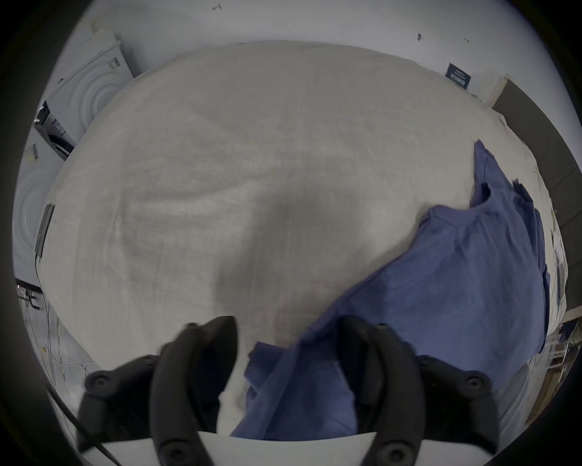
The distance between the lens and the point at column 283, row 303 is 12.9 cm.
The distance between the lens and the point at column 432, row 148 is 19.5 cm.
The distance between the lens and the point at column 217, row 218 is 15.4 cm.
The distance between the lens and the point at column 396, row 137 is 19.7 cm.
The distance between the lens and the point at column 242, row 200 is 16.0 cm.
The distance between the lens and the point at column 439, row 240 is 13.2 cm.
